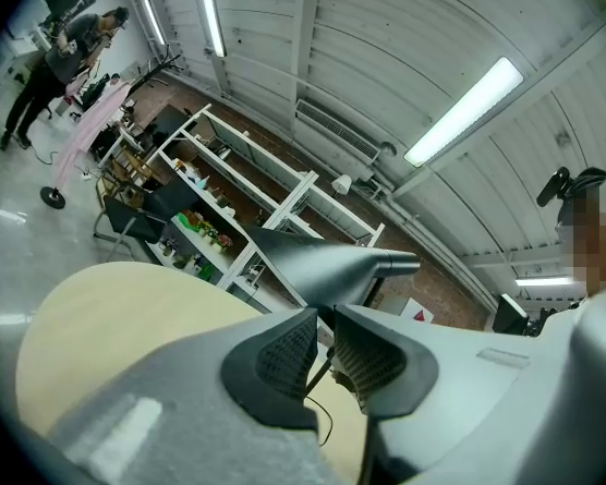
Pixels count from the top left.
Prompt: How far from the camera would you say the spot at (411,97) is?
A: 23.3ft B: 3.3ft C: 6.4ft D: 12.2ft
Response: B

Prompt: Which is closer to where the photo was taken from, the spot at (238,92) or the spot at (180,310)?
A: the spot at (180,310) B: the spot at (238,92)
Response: A

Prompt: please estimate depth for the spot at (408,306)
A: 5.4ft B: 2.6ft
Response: A

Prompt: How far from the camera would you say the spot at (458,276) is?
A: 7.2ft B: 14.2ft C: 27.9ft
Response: A

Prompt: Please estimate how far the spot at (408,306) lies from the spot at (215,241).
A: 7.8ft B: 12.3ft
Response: A

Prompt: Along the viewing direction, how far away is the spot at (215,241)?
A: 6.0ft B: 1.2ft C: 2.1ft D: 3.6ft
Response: A

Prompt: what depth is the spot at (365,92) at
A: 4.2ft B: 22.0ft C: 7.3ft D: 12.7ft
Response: A

